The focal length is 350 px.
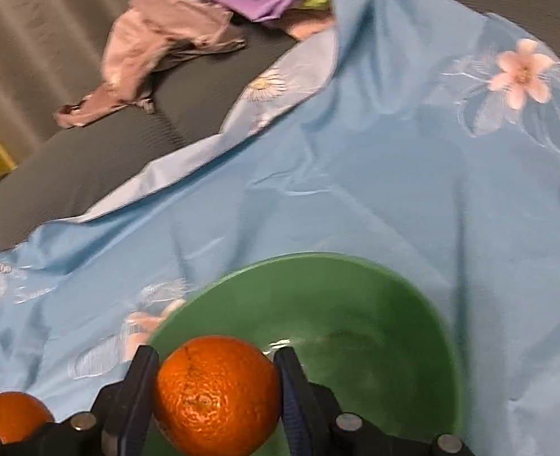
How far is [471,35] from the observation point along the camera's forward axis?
1.376ft

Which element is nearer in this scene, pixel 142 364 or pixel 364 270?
pixel 142 364

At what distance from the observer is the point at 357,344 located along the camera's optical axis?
0.230 meters

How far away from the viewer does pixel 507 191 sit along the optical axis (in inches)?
12.20

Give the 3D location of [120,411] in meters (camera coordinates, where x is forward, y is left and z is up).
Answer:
(0.070, 0.038, -0.045)

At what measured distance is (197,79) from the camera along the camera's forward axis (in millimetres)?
536

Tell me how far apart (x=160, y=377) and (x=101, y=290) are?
403mm

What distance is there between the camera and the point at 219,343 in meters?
0.097

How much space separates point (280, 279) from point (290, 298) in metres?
0.016

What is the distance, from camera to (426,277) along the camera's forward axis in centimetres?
26.6

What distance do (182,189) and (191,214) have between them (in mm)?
88

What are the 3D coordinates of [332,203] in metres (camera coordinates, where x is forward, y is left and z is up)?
(0.385, -0.060, 0.028)

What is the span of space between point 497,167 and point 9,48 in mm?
1120

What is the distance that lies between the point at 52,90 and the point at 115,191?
0.563m

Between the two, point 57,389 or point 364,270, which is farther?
point 57,389

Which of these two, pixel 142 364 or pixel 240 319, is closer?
pixel 142 364

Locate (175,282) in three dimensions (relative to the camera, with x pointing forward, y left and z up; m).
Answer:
(0.362, 0.114, -0.058)

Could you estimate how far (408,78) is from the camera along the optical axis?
485 millimetres

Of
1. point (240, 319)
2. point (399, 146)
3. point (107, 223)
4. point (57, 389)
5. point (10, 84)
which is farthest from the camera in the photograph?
point (10, 84)

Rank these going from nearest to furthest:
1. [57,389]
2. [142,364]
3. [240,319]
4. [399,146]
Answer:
[142,364] < [240,319] < [57,389] < [399,146]

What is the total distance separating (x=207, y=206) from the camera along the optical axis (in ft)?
1.550

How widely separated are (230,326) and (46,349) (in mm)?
310

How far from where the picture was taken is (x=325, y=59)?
1.591 feet
